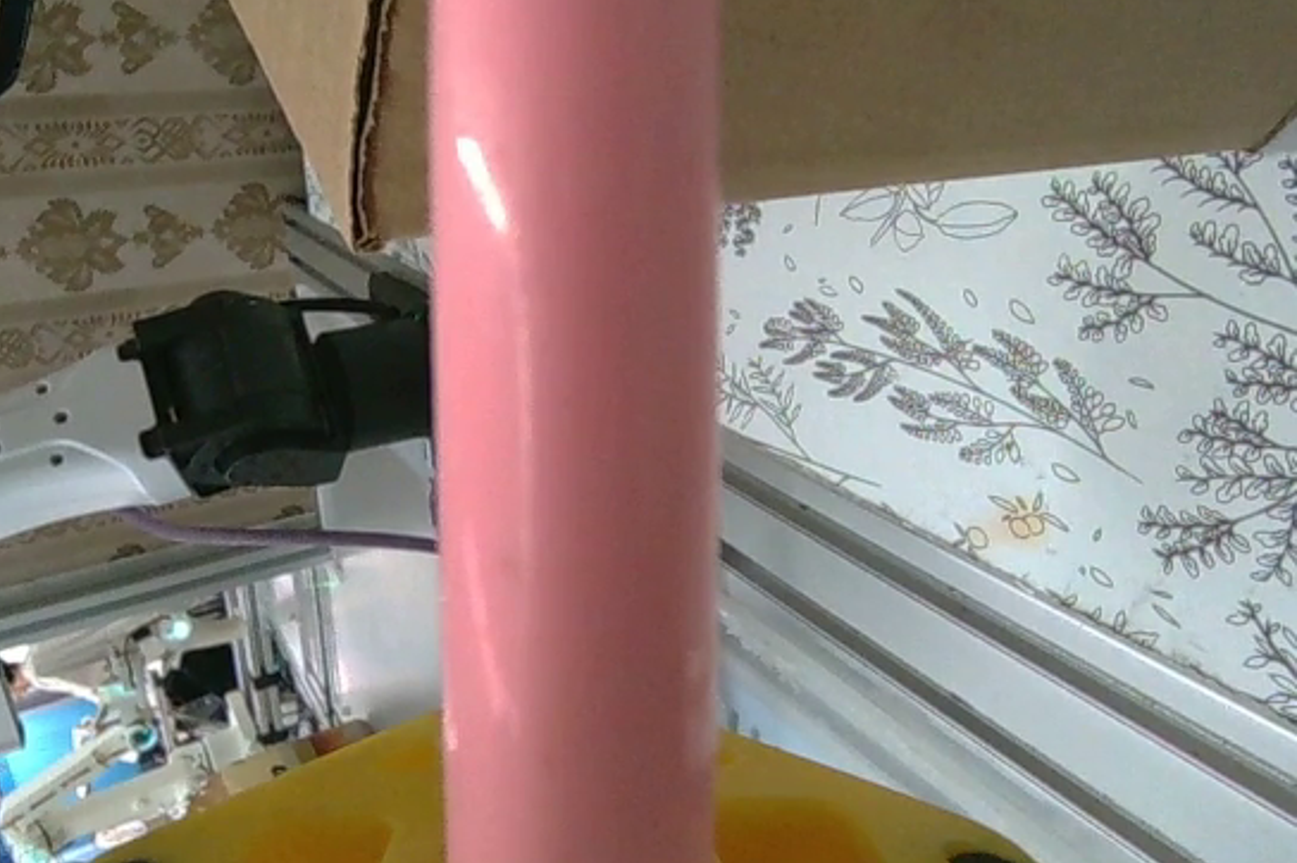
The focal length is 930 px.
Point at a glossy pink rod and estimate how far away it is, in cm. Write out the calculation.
Location: (573, 101)
Opposite edges: (437, 400), (711, 400)
Span in the image = 711 - 437 = 274 px
Physical span ≈ 1.3 cm
Distance from the camera = focal length · physical span / span in the image = 930 · 1.3 / 274 = 4.4 cm
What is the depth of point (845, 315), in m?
0.252
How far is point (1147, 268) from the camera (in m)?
0.181
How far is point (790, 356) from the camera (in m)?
0.274
